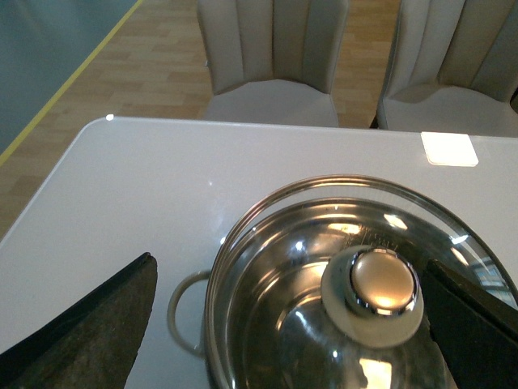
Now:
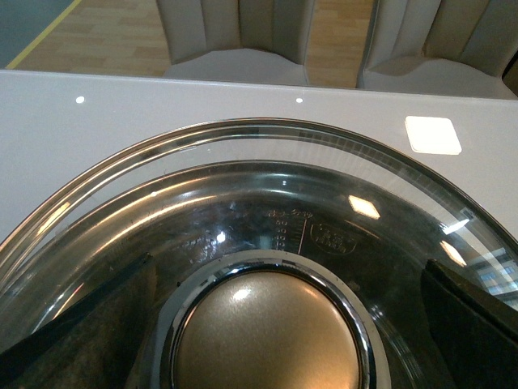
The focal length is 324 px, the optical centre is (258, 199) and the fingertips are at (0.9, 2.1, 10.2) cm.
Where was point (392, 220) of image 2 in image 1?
[418, 232]
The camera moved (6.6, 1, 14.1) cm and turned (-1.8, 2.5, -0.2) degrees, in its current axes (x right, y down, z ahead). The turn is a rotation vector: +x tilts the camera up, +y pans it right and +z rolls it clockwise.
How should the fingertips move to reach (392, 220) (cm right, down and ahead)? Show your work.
Match in image 1: (418, 232)
Lens distortion: small
Without the rotation = (418, 232) rotated by (1.8, -2.5, 0.2) degrees = (400, 222)
Shift in x = 400 - 392 = 8 px, too small to triangulate
Estimated depth ≈ 17.3 cm
Right of the camera = (x - centre x) · depth / focal length = (392 - 258) · 17.3 / 324 = 7.2 cm
Down from the camera = (y - centre y) · depth / focal length = (220 - 199) · 17.3 / 324 = 1.1 cm
From the fingertips = (right, down, depth) - fingertips = (7.2, 1.1, 17.3) - (0.9, 2.1, 10.2) = (6.3, -1.0, 7.1) cm
Would closing now pinch that exact spot? no
